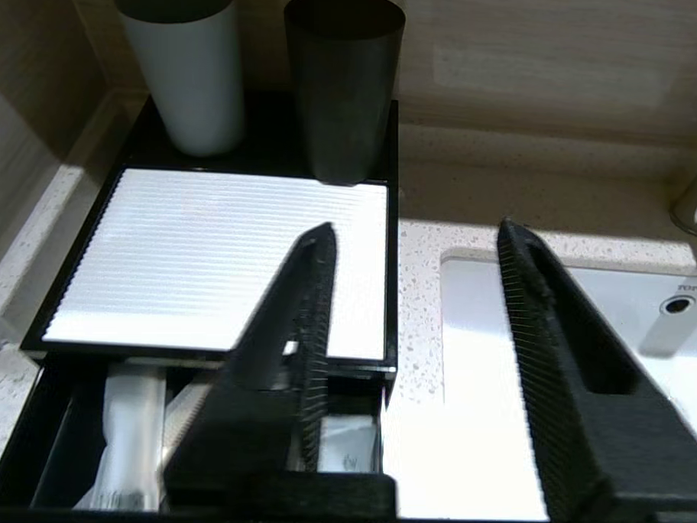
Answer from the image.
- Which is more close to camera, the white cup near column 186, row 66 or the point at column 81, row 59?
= white cup near column 186, row 66
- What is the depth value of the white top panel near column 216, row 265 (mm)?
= 331
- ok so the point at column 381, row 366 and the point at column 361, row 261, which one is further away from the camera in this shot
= point at column 361, row 261
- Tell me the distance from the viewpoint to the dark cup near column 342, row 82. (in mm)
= 312
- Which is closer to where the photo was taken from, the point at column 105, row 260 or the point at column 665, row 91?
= point at column 105, row 260
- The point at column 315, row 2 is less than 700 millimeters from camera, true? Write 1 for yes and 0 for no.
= 1
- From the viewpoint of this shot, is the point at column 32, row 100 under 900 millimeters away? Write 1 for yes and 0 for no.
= 1
